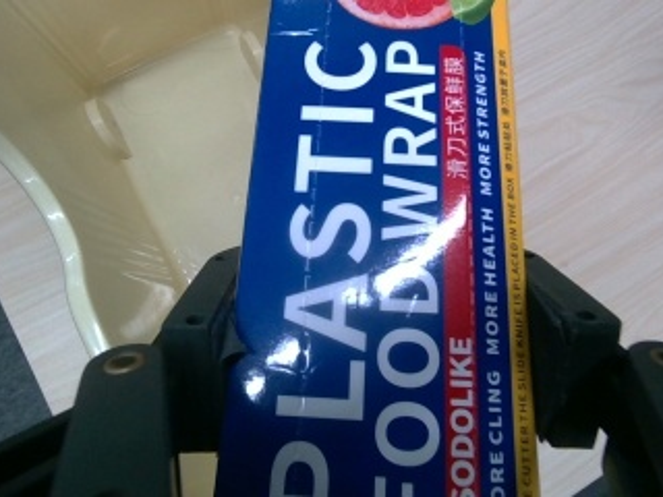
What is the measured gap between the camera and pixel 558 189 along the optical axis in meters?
0.383

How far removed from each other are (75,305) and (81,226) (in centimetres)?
5.0

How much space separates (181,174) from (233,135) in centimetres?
5.3

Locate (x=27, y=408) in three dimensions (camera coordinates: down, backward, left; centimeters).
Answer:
(33.9, -93.5, 64.0)

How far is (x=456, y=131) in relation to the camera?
0.090 meters

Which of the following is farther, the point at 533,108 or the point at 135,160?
the point at 533,108

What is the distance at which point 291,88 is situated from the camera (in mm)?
92

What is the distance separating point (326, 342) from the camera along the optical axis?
7.7 cm

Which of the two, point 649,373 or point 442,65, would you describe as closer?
point 649,373

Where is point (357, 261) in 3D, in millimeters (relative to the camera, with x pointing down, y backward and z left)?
(2, -82, -5)

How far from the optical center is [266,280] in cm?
8.1

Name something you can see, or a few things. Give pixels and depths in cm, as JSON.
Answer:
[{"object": "box", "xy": [376, 270], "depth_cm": 8.2}]

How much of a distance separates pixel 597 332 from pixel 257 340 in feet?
0.178

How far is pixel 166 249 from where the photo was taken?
345mm

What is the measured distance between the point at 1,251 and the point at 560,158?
463 millimetres

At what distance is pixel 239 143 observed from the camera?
36.6 cm

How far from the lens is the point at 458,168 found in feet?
0.288

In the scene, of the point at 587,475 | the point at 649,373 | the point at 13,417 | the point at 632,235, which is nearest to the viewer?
the point at 649,373
